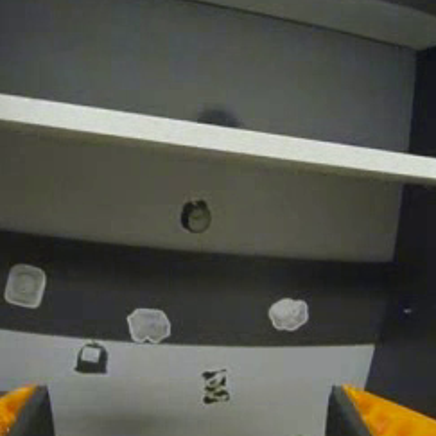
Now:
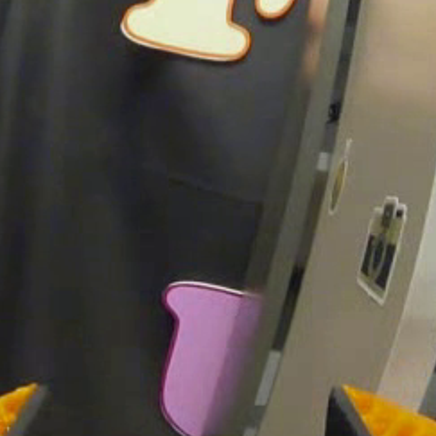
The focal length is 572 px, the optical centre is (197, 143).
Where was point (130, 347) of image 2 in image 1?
out of view
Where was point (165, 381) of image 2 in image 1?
out of view
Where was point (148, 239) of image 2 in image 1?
out of view
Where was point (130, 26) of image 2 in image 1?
out of view
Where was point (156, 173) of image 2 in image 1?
out of view
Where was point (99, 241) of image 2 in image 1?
out of view
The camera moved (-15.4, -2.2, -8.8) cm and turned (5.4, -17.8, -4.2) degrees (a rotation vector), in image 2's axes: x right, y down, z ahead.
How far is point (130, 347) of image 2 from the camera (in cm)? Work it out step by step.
In image 1: out of view, so can't triangulate
Depth ≈ 68.2 cm
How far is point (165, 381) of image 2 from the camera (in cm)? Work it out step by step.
In image 1: out of view, so can't triangulate
Depth ≈ 68.1 cm
